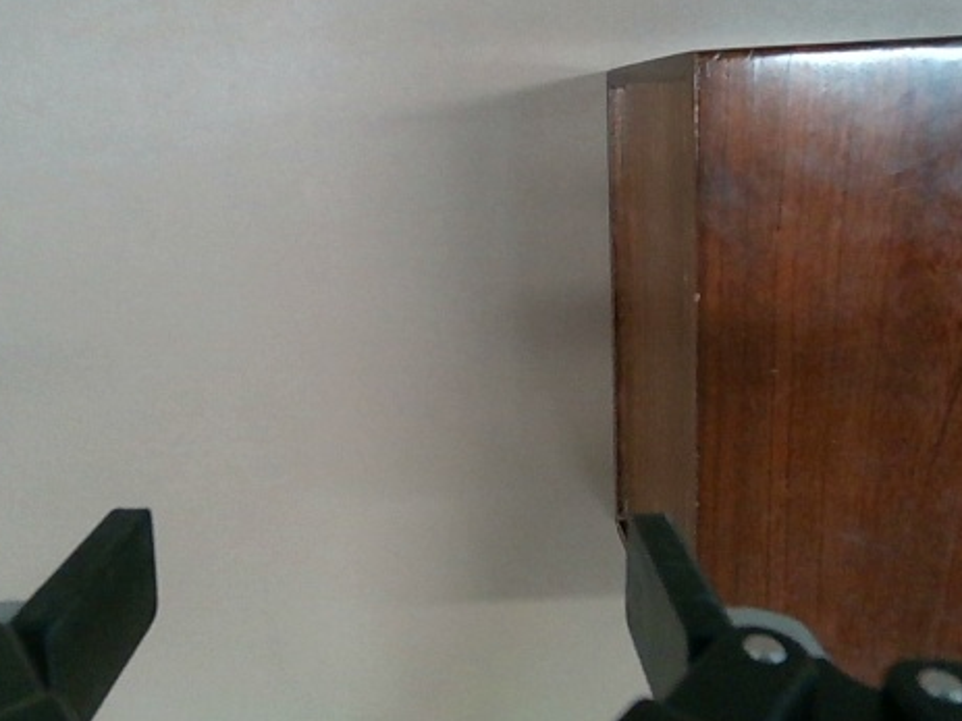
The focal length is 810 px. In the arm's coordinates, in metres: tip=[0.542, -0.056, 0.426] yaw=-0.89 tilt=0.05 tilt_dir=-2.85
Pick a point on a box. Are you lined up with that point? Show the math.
Box: at (871, 368)
Where the gripper would land: (439, 255)
Gap right in the picture ≈ 0.213 m
Gap up in the picture ≈ -0.029 m
Picture right, in the arm's axes = (cos(yaw), sin(yaw)) = (cos(-0.89), sin(-0.89)) = (0.629, -0.777)
Picture up, in the arm's axes = (-sin(yaw), cos(yaw)) = (0.777, 0.629)
Move = gap right × picture right + gap up × picture up = 0.213 × (0.629, -0.777) + (-0.029) × (0.777, 0.629) = (0.111, -0.184) m
New position = tip + move = (0.542, -0.056) + (0.111, -0.184) = (0.653, -0.240) m
Length of the move = √(0.111² + (-0.184)²) = 0.215 m
Lined up (within 0.02 m)? 0.215 ≥ 0.02, so no
